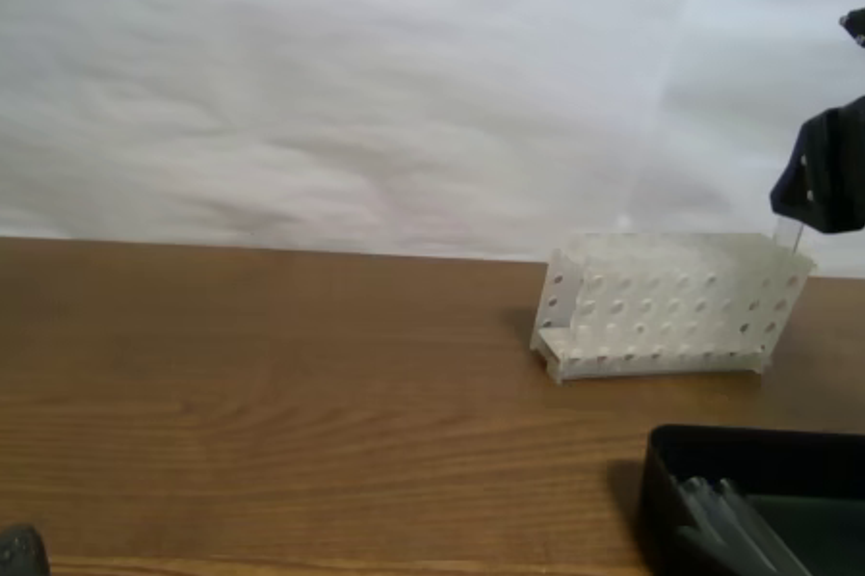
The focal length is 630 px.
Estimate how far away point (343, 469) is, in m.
0.37
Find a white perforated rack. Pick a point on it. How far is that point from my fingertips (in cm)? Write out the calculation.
Where the fingertips would meet: pixel (349, 565), depth ≈ 9.7 cm
White perforated rack: pixel (661, 303), depth ≈ 44.1 cm
Ahead = object depth − fingertip depth = 44.1 − 9.7 = 34.4 cm
Right of the fingertips ≈ 22.2 cm
Down from the fingertips ≈ -5.9 cm
Straight-line distance = √(ahead² + right² + down²) = √(34.4² + 22.2² + (-5.9)²) = 41.4 cm
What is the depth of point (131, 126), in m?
0.58
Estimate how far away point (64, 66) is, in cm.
55.2
